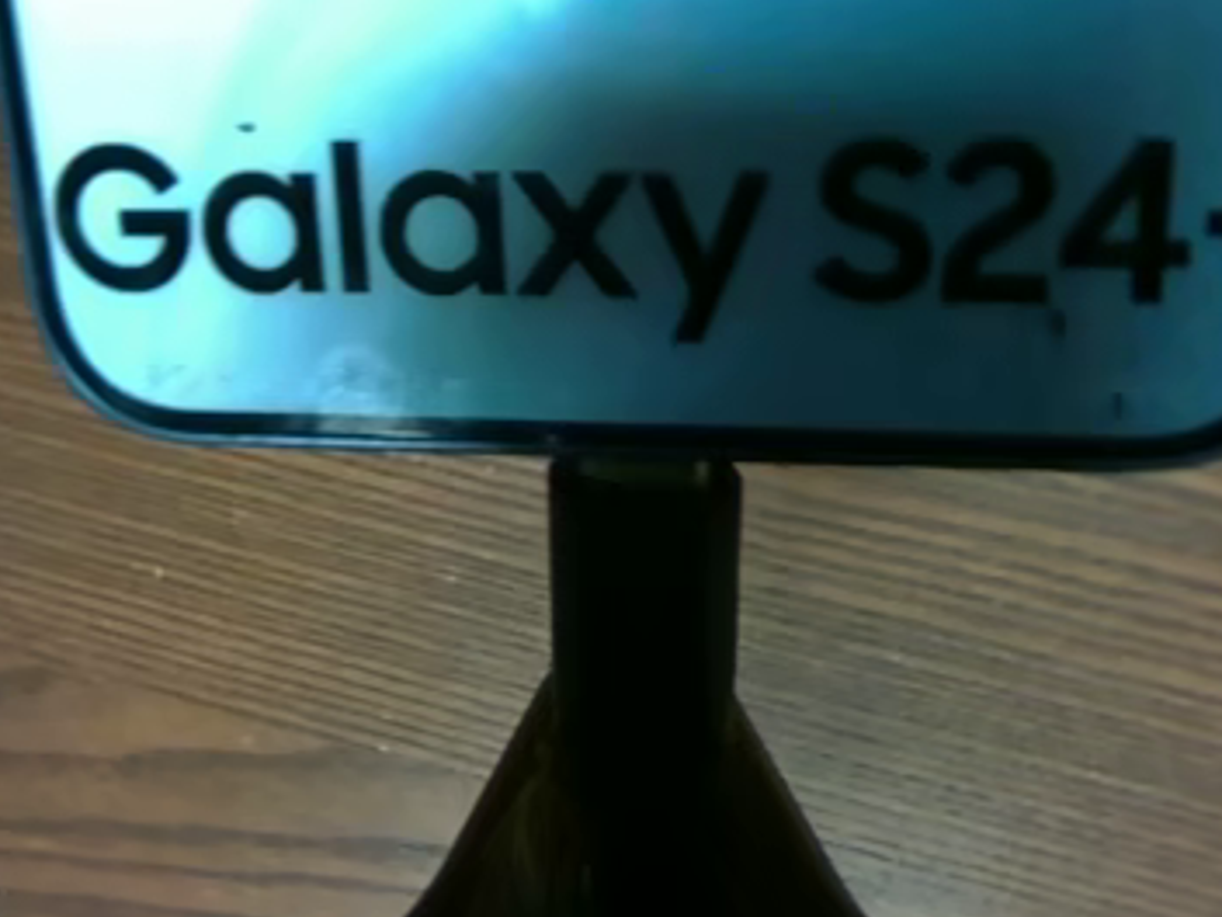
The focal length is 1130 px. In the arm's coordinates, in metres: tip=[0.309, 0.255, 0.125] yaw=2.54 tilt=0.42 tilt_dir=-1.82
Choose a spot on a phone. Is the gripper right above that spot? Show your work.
Phone: pixel (671, 74)
Where the gripper would land: (773, 471)
Offset right in the image ≈ 0.005 m (measured in the arm's xy plane; from this camera angle, the point appears left of the landing spot)
Offset up in the image ≈ 0.049 m
Image right, in the arm's axes = (cos(yaw), sin(yaw)) = (cos(2.54), sin(2.54)) = (-0.824, 0.566)
Image up, in the arm's axes = (-sin(yaw), cos(yaw)) = (-0.566, -0.824)
Move = offset right · image right + offset up · image up = 0.005 · (-0.824, 0.566) + 0.049 · (-0.566, -0.824) = (-0.032, -0.038) m
New position = tip + move = (0.309, 0.255) + (-0.032, -0.038) = (0.277, 0.217) m
Length of the move = √((-0.032)² + (-0.038)²) = 0.050 m
Lined up (within 0.02 m)? 0.050 ≥ 0.02, so no
